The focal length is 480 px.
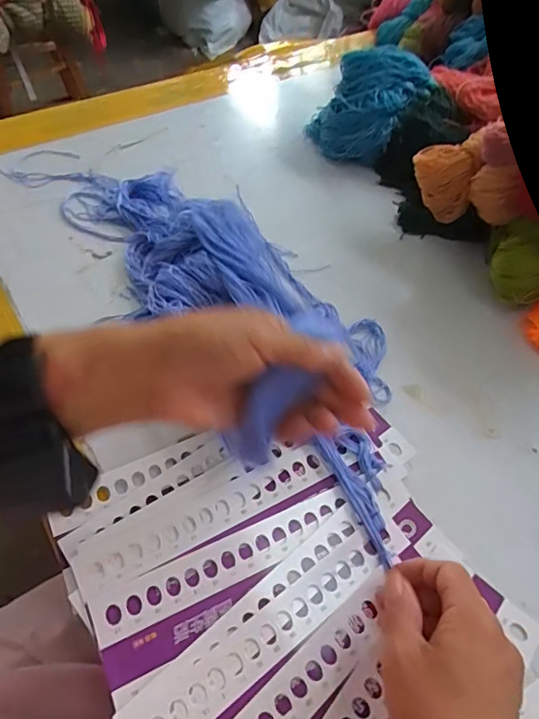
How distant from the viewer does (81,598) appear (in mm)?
315

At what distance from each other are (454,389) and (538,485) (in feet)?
0.34

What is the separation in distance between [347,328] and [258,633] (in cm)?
27.6

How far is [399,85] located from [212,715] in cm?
66.0

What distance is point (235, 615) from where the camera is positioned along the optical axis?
1.043 feet

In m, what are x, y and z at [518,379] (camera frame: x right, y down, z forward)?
(0.237, 0.019, 0.457)

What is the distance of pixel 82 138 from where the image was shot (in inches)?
24.38

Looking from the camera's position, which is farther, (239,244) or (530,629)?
(239,244)

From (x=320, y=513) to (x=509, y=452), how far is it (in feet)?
0.58

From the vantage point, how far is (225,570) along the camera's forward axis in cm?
33.5

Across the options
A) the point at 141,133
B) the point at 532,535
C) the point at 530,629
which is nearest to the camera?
the point at 530,629

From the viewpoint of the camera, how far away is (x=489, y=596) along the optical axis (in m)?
0.34

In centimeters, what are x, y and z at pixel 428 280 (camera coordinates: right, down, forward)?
(17.2, -8.6, 51.9)

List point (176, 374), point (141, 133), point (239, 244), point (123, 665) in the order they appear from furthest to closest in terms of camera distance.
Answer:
point (141, 133) → point (239, 244) → point (123, 665) → point (176, 374)

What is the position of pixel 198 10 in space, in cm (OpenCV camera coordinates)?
(-30.5, -149.3, 205.0)

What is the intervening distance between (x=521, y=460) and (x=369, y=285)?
220 millimetres

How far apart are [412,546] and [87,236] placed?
0.45 meters

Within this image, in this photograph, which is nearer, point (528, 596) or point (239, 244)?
point (528, 596)

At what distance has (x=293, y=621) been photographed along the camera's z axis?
12.62 inches

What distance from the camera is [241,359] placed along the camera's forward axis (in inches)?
10.81

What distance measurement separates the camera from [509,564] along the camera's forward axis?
35.9 centimetres

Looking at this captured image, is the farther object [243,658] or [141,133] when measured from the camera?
[141,133]

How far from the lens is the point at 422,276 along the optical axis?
1.710 ft
